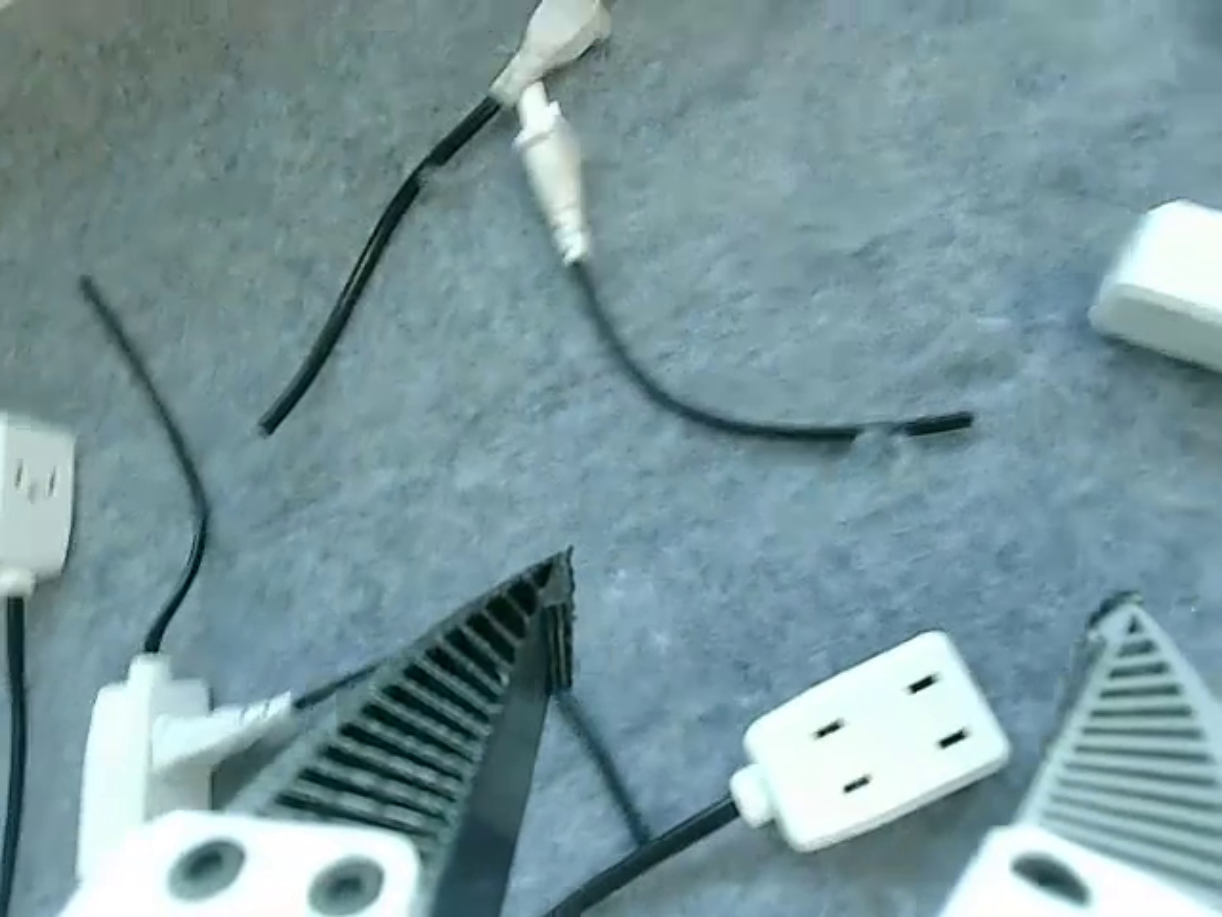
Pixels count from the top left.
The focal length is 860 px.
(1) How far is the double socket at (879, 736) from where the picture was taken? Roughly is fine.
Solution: 19 cm
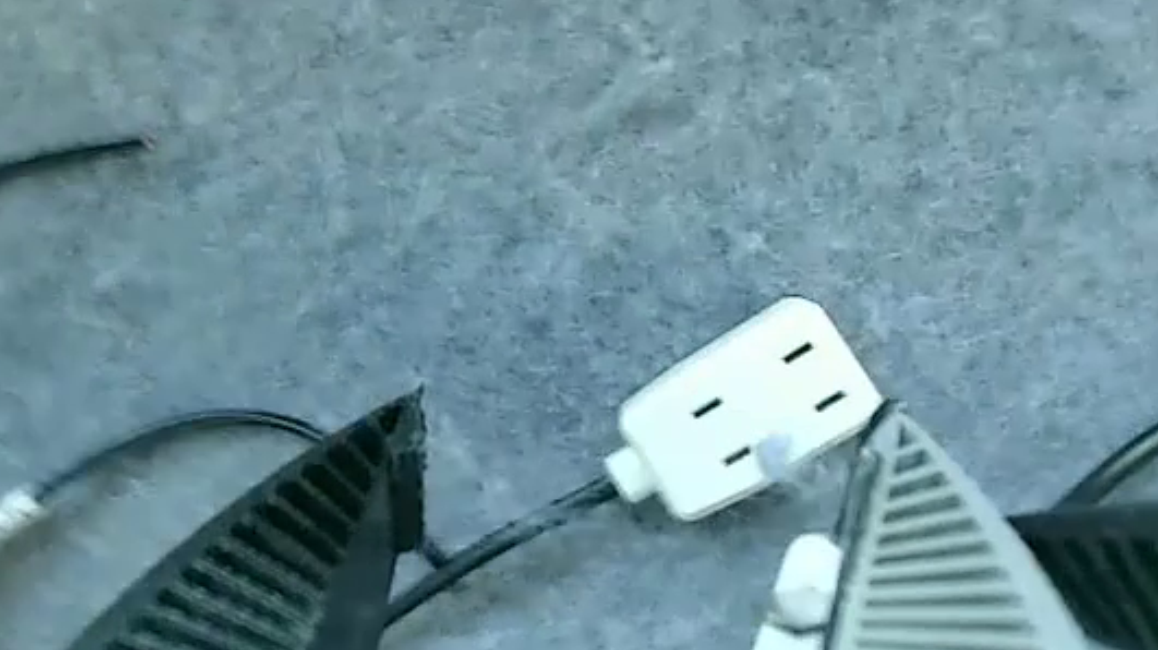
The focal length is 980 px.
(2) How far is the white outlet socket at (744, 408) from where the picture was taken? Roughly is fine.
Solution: 22 cm
